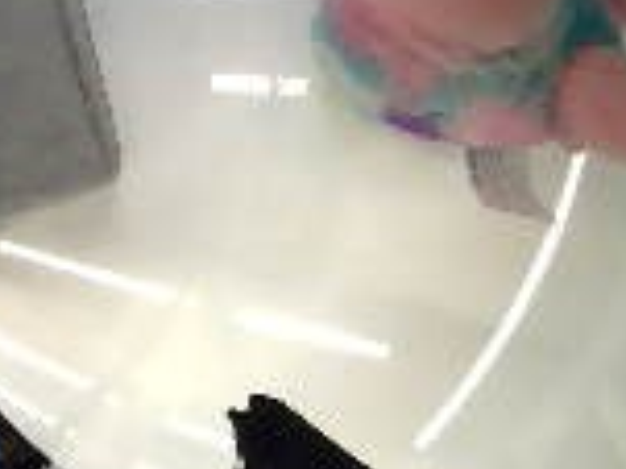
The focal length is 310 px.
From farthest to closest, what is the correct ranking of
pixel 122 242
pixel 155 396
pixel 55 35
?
1. pixel 155 396
2. pixel 122 242
3. pixel 55 35

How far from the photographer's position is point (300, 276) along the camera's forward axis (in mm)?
129

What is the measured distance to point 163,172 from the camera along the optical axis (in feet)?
0.40

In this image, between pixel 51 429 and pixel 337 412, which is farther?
pixel 51 429

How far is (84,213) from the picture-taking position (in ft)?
0.42

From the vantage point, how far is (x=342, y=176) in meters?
0.12

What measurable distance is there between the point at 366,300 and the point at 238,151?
7.8 centimetres

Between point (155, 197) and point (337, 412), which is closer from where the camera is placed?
point (155, 197)

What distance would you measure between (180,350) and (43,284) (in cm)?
10.3

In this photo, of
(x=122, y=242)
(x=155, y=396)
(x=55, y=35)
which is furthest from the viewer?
(x=155, y=396)

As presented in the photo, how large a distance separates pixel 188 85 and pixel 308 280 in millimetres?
91

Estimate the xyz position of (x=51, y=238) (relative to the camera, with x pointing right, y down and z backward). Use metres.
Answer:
(-0.144, -0.001, -0.134)

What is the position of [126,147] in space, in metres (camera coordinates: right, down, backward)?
(-0.078, -0.041, -0.118)

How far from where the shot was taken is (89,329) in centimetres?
14.9

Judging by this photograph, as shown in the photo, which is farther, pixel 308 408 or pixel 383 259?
pixel 308 408

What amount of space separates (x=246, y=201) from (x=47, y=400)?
0.26 m

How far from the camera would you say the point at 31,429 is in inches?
8.10

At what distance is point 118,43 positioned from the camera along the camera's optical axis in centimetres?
10.5

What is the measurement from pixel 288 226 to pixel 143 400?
15.0cm

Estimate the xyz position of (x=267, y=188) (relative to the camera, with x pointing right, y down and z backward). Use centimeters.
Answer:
(-1.7, -1.8, -12.0)

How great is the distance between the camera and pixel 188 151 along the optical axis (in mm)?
117

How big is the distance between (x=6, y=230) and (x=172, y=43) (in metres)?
0.16

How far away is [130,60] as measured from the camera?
10.7 cm
